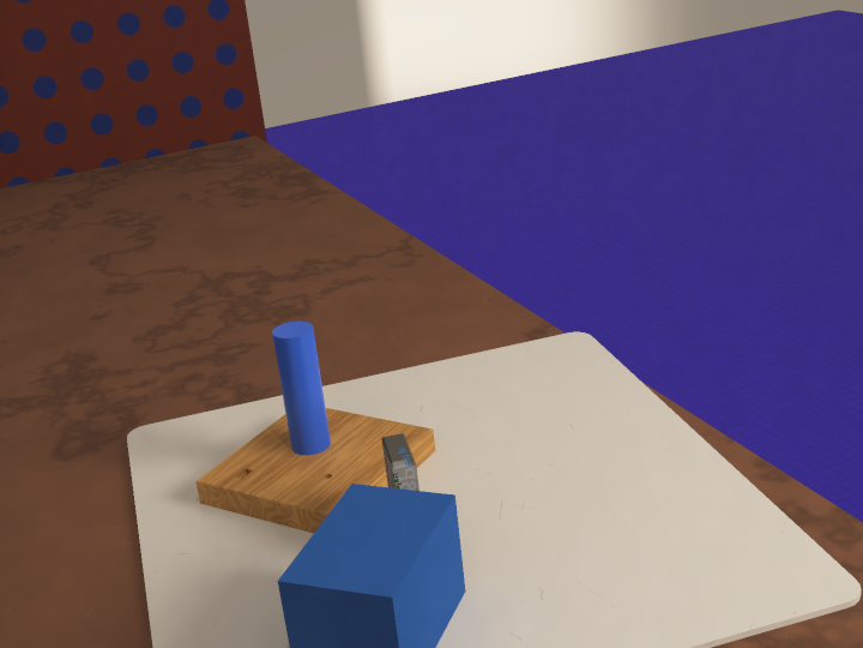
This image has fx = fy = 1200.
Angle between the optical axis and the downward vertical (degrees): 66
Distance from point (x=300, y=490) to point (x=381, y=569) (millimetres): 135
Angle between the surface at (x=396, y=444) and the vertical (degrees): 90
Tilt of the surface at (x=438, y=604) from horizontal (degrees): 90
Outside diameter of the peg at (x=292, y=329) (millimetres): 20
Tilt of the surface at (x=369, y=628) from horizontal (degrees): 90
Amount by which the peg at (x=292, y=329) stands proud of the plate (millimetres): 66
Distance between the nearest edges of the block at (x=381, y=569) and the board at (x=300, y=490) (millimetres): 34
